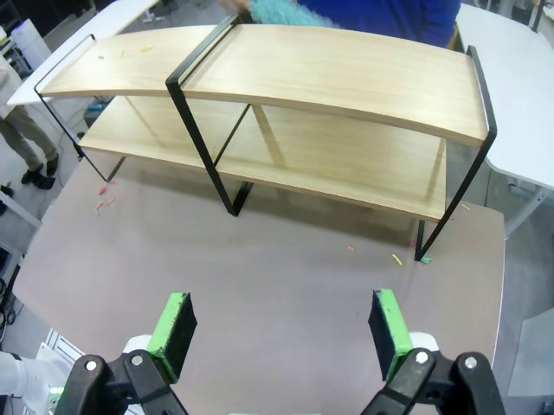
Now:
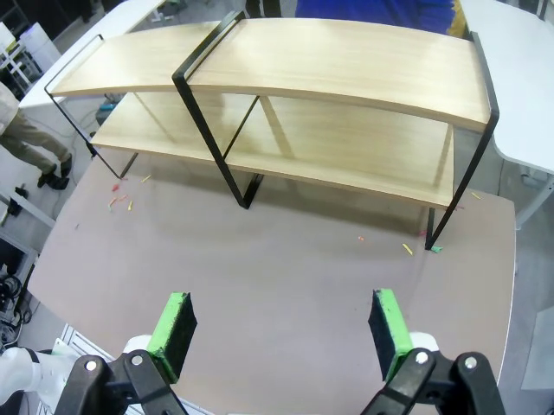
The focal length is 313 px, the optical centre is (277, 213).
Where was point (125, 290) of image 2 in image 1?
[111, 297]
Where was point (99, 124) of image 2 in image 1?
[87, 124]
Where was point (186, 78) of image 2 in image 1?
[180, 83]
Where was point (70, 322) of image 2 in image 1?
[55, 327]
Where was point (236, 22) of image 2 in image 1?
[232, 27]
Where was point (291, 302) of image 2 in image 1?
[280, 311]
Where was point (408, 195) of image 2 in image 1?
[400, 208]
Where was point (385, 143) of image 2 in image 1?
[378, 154]
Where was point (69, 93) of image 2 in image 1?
[59, 94]
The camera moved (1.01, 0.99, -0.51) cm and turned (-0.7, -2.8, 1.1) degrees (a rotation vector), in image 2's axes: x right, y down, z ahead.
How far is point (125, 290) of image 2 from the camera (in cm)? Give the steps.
In image 1: (111, 297)
Lens distortion: too large to triangulate
Estimated depth ≈ 65.0 cm
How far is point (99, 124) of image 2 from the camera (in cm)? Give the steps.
In image 1: (87, 124)
Lens distortion: too large to triangulate
Estimated depth ≈ 186.9 cm
